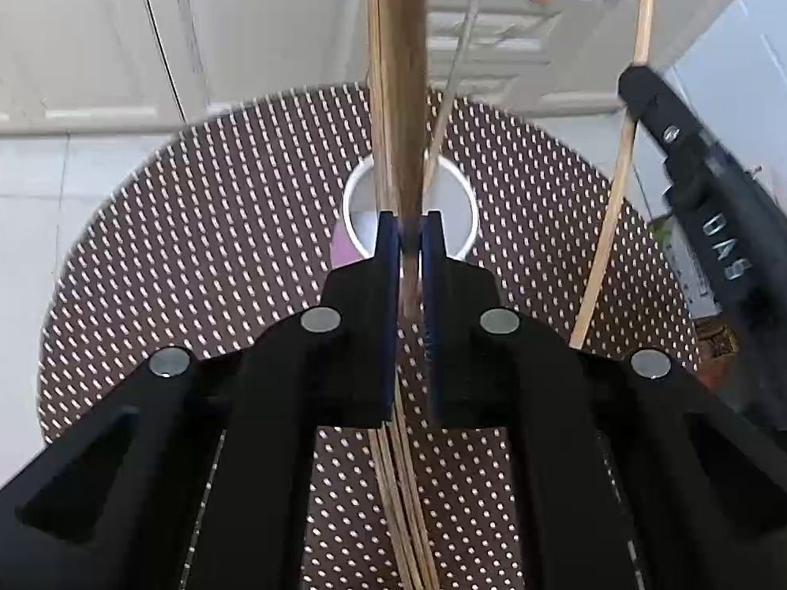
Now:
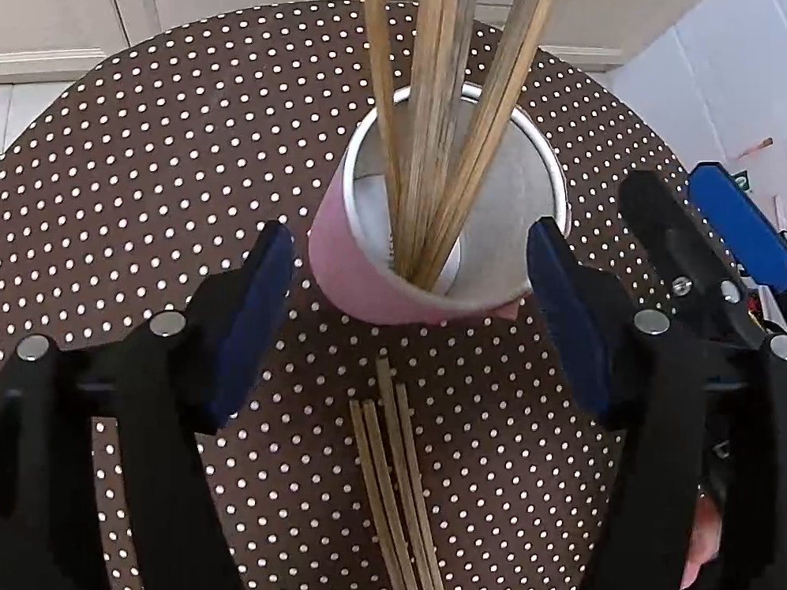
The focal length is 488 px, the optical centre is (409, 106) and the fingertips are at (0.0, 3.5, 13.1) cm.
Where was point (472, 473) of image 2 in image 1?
[454, 477]
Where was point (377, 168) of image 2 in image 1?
[367, 206]
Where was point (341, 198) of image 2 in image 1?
[342, 229]
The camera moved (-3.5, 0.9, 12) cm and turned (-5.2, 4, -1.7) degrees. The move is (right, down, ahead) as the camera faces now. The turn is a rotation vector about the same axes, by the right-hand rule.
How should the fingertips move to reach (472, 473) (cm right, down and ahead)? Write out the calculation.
Match in image 1: (454, 477)
Lens distortion: too large to triangulate
Depth ≈ 19.8 cm
Right of the camera ≈ 3.3 cm
Down from the camera ≈ 19.0 cm
Offset = (right, down, depth) - fingertips = (3.3, 19.0, 19.8) - (0.0, 3.5, 13.1) = (3.3, 15.5, 6.7) cm
Is that point where the fingertips would close? no
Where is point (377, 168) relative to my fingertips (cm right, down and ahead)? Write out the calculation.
Match in image 1: (367, 206)
Lens distortion: small
Without the rotation = (367, 206) rotated by (5.2, -4, 1.7) degrees = (331, 159)
Shift in x = 331 - 377 = -46 px
Pixels from centre = 331 - 409 = -78 px
Depth = (focal length * move right - pixels from centre * move ahead) / shift = (488 * (-3.5) - (-78) * 12) / (-46) = (-1708 - (-936)) / (-46) = -772 / (-46) = 16.8 cm
Right of the camera = (x - centre x) * depth / focal length = (377 - 409) * 16.8 / 488 = -1.1 cm
Down from the camera = (y - centre y) * depth / focal length = (168 - 106) * 16.8 / 488 = 2.1 cm
Offset = (right, down, depth) - fingertips = (-1.1, 2.1, 16.8) - (0.0, 3.5, 13.1) = (-1.1, -1.4, 3.7) cm
Is that point where the fingertips would close? no
